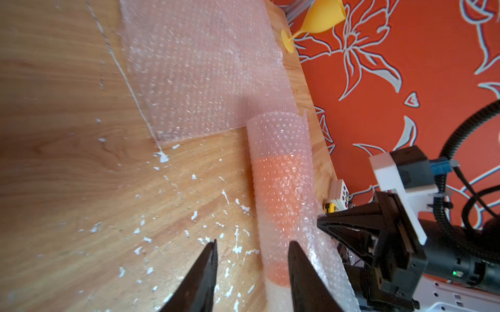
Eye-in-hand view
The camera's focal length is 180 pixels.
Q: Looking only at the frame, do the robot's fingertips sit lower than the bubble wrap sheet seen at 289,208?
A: yes
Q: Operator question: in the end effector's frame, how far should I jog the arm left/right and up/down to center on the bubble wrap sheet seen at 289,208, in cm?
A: right: 5.3 centimeters, then down: 9.1 centimeters
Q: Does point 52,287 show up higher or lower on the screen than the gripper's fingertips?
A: lower
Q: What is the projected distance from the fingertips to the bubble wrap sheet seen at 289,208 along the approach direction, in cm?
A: 12.5 centimeters
